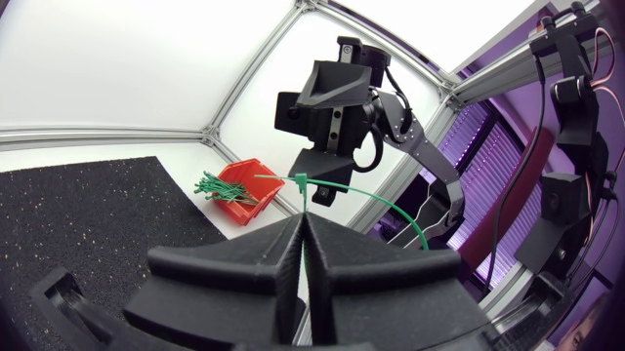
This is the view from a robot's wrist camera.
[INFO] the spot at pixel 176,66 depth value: 0.56 m
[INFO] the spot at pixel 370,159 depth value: 0.80 m
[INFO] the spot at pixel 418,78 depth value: 0.73 m
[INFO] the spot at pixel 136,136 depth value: 0.54 m
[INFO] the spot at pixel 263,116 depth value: 0.89 m
